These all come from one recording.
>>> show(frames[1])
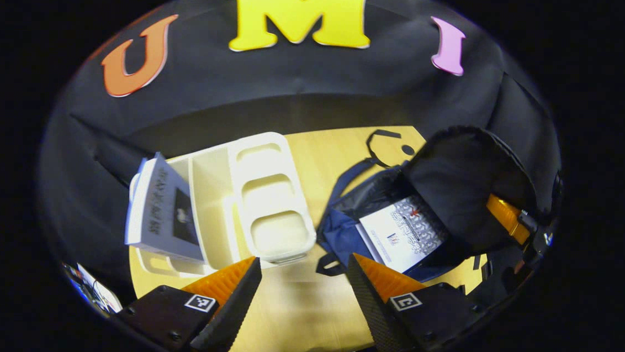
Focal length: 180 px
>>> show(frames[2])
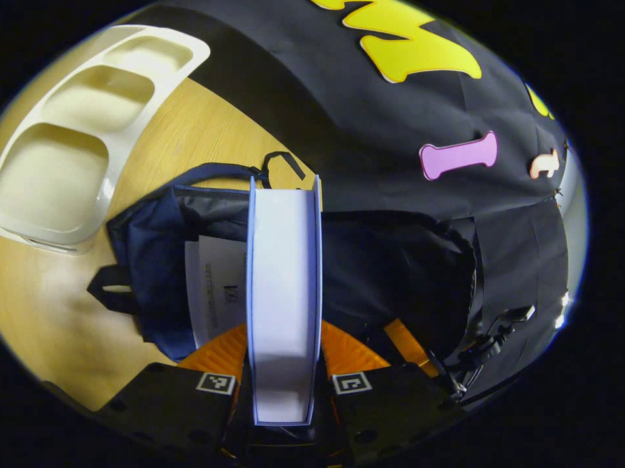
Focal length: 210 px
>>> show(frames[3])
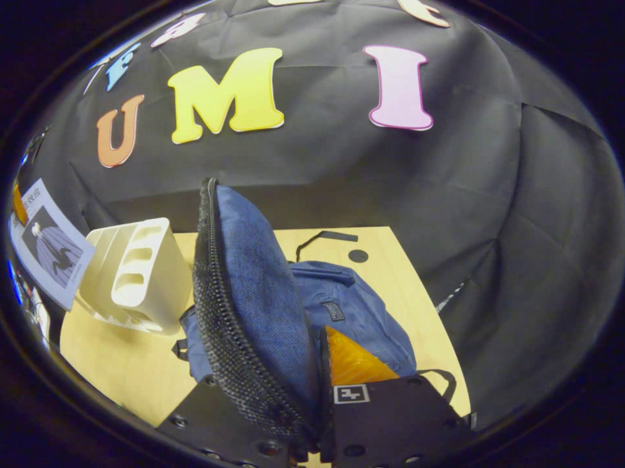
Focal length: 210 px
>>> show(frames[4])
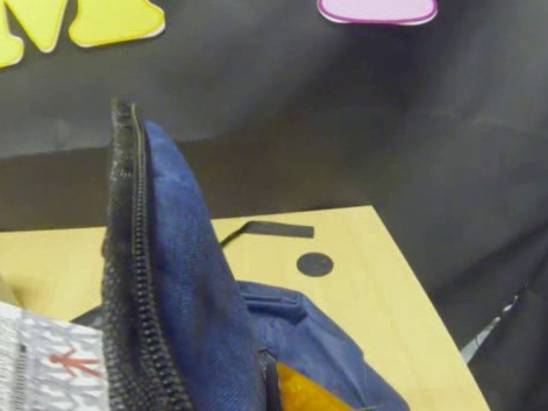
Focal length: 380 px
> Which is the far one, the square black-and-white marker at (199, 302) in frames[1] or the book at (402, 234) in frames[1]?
the book
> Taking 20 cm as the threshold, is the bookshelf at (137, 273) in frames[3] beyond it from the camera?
yes
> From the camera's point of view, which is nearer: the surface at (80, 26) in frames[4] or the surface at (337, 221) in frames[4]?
the surface at (80, 26) in frames[4]
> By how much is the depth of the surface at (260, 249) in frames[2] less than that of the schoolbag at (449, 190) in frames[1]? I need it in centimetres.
14.0 cm
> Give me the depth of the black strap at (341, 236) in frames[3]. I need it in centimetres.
70.1 cm
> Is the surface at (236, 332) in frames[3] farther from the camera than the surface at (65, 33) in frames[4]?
no
